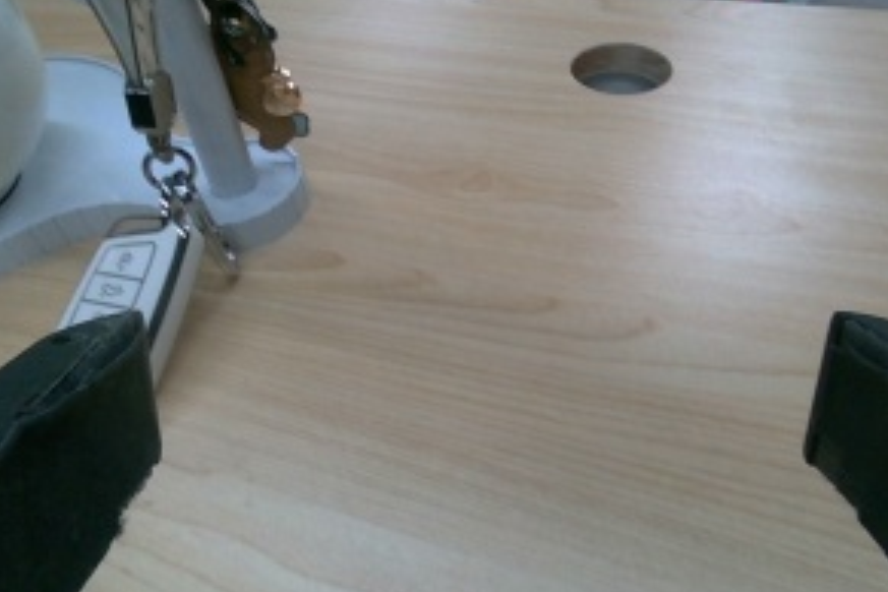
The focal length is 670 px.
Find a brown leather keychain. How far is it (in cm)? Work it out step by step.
Position in the image: (257, 80)
Endpoints: (220, 60), (277, 38)
Size in pixels = √((277 − 220)² + (60 − 38)²) = 61 px
Physical size ≈ 2.3 cm
Distance = focal length × physical size ÷ size in pixels = 670 × 2.3 ÷ 61 = 25.3 cm
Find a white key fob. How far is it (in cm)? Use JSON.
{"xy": [141, 273], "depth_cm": 21.7}
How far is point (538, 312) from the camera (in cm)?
23.3
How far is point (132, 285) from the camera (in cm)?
21.6
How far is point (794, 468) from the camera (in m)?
0.187
